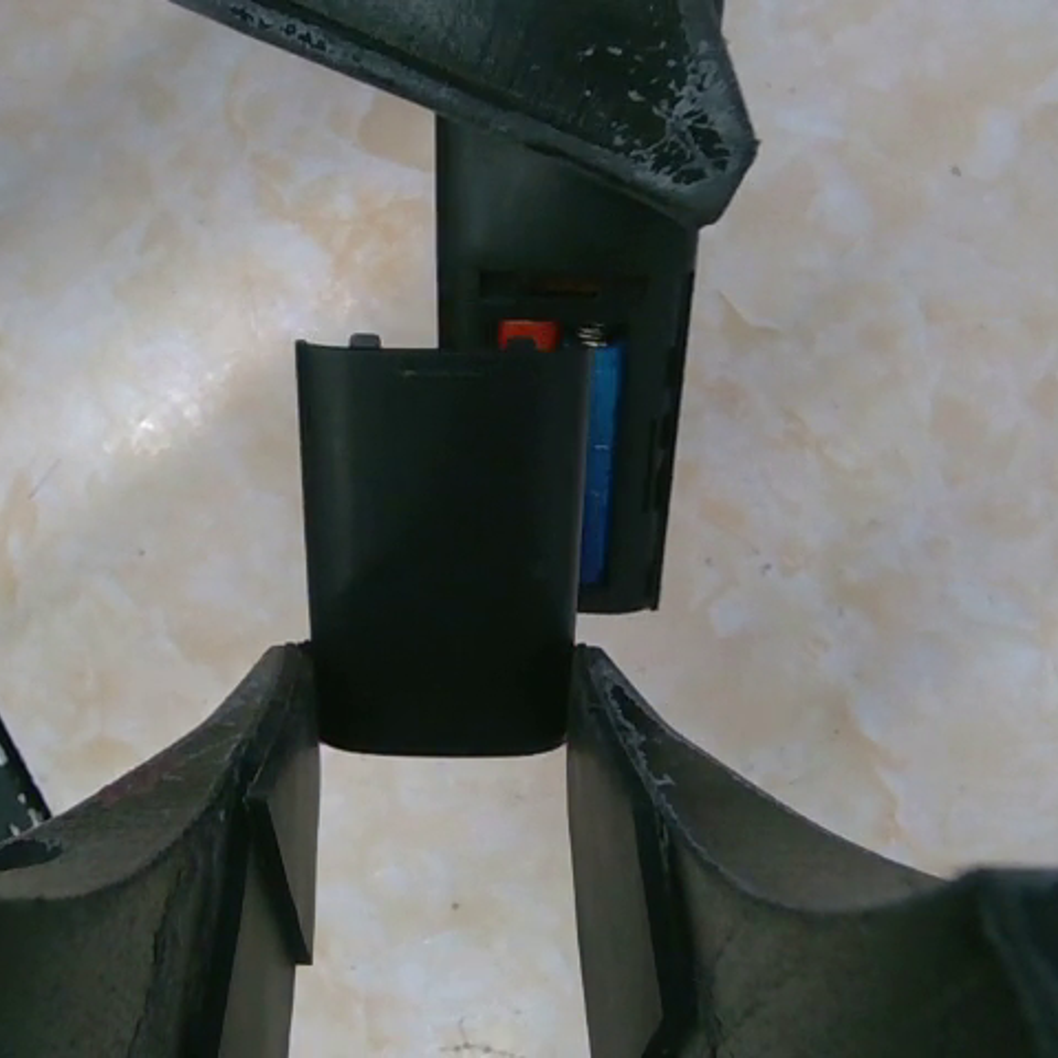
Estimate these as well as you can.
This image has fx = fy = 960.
[request] Jaw opening for the black battery cover in m? Tell me briefly.
[reply] 0.039 m wide.
[request] What distance is the black battery cover from the camera at in m? Tell me briefly.
[reply] I'd say 0.134 m.
